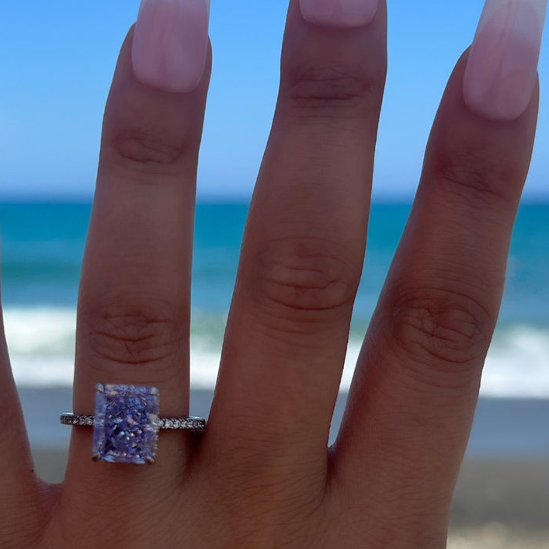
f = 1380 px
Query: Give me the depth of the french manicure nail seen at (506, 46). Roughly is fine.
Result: 19 centimeters
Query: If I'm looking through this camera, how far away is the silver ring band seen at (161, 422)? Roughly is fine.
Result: 19 centimeters
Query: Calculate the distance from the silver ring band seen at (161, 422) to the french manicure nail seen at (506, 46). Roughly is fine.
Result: 7 centimeters
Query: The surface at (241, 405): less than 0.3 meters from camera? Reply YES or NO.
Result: YES
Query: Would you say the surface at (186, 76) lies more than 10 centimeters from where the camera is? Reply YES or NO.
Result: YES
